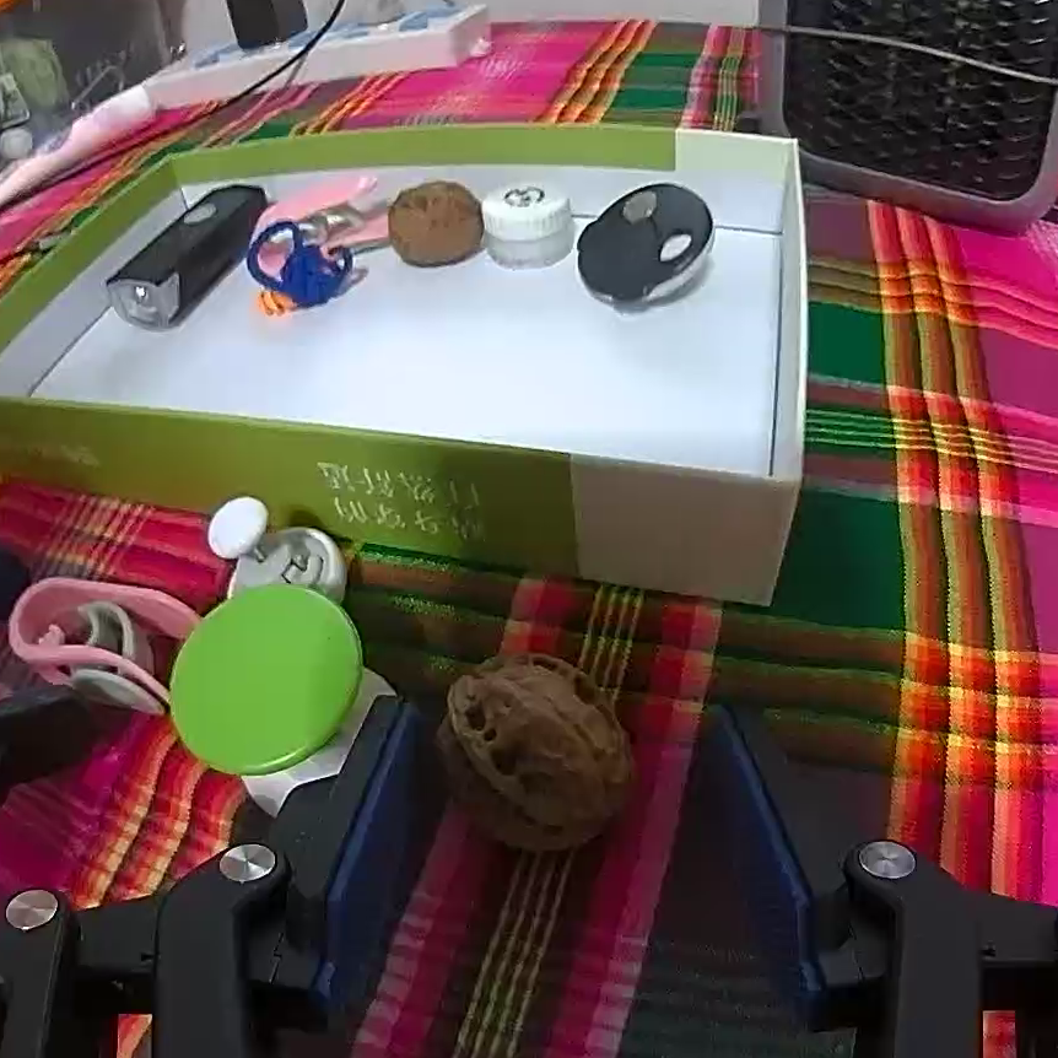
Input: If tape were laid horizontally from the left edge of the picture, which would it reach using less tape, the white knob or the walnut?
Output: The white knob
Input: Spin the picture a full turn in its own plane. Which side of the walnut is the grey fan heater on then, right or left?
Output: Right
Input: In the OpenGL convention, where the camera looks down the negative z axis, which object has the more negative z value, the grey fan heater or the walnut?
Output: The grey fan heater
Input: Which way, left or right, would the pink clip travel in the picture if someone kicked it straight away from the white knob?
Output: Left
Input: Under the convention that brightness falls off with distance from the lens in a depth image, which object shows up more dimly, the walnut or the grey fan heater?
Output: The grey fan heater
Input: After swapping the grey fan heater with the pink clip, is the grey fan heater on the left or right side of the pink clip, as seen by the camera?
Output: Left
